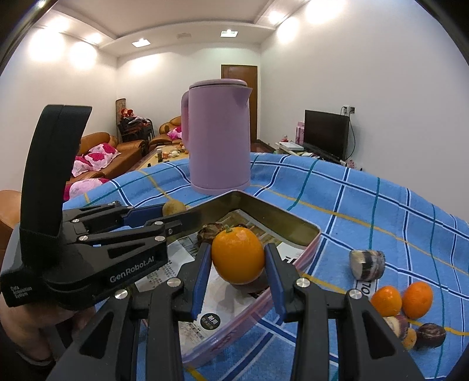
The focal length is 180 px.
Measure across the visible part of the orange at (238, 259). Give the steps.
Actual span ≈ 3.8 cm
Endpoints: (238, 226), (238, 284)
Span in the image = 284 - 226 = 58 px
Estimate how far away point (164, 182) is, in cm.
39.3
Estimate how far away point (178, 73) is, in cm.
327.2
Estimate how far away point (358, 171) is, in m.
0.327
